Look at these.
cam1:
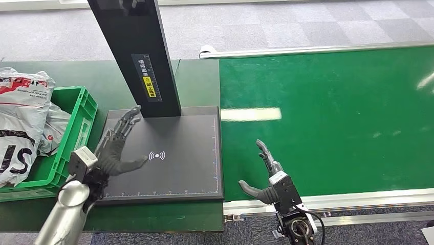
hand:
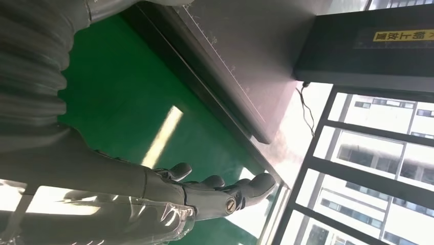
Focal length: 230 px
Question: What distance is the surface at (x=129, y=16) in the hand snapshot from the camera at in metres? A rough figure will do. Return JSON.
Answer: {"result_m": 0.20}

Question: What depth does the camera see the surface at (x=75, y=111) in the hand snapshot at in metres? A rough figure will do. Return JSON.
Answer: {"result_m": 0.20}

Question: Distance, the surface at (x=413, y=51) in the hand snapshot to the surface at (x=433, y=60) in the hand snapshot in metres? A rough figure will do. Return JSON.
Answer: {"result_m": 0.02}

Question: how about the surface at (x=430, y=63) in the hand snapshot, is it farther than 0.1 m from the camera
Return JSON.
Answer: {"result": true}

